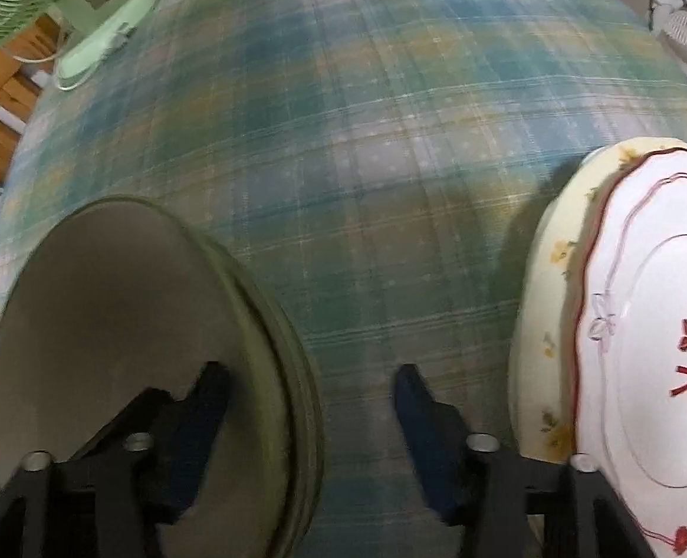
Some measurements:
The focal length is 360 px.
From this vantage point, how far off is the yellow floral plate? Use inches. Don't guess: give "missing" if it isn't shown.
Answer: 4.3
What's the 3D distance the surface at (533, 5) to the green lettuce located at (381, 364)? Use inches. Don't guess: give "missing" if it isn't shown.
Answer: missing
